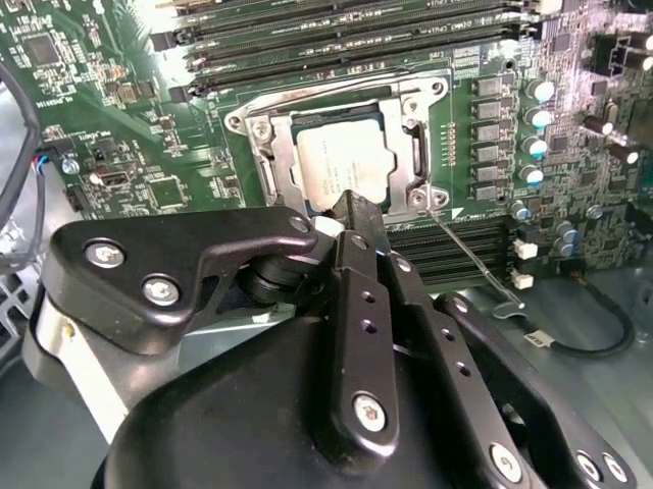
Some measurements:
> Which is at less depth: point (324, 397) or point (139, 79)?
Point (324, 397).
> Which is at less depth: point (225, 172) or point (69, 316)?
Point (69, 316).
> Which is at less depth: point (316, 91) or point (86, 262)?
Point (86, 262).
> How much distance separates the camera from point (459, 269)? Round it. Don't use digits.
Twenty-three centimetres.
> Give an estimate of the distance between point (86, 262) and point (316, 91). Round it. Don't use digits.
Fourteen centimetres.
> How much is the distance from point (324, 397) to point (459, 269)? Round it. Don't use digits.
Eighteen centimetres.
